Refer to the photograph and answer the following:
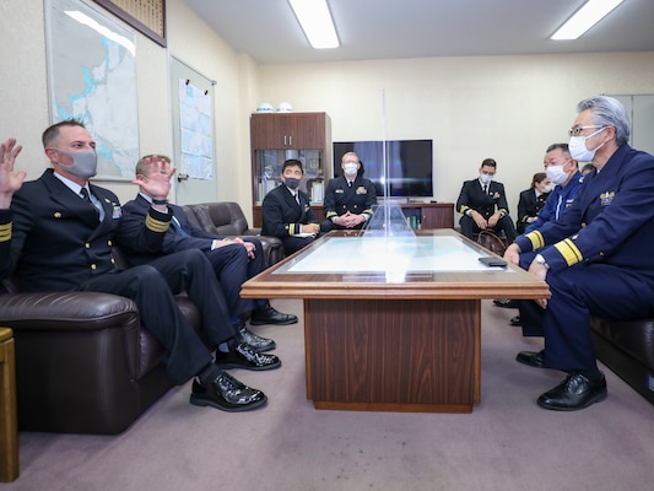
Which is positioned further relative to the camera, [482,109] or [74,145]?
[482,109]

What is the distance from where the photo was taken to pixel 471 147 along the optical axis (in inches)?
236

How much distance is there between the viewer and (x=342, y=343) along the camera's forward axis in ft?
5.83

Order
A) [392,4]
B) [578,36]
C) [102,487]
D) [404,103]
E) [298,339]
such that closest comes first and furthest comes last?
[102,487] → [298,339] → [392,4] → [578,36] → [404,103]

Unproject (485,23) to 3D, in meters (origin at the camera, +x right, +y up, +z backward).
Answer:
(1.54, 2.16, -4.71)

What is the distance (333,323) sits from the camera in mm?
1775

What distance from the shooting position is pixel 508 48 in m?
5.54

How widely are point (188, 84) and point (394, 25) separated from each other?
2.07m

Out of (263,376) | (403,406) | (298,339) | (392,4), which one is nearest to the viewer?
(403,406)

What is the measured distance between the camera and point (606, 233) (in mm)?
1765

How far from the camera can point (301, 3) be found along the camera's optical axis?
4.11m

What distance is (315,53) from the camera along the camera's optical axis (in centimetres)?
563

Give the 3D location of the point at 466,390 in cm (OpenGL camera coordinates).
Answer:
(51, -53, -176)

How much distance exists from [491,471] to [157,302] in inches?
48.6

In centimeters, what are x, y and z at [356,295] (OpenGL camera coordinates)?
(8, -14, -135)

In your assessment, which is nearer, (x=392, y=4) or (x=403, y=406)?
(x=403, y=406)

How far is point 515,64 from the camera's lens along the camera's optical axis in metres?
5.83

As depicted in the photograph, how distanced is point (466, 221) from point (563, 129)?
183 cm

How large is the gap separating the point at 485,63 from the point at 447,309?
5.05 m

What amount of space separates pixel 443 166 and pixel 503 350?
3.87 meters

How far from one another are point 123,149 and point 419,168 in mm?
3650

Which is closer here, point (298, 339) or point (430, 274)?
point (430, 274)

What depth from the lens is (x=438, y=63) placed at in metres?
5.93
